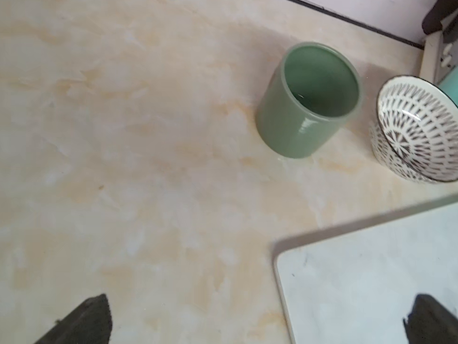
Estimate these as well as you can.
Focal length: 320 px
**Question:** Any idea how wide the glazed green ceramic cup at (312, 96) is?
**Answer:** Maybe 7.0 centimeters.

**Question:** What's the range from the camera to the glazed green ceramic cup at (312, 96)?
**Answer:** Maybe 32.8 centimeters.

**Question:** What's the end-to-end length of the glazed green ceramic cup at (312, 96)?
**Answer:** around 10.5 centimeters

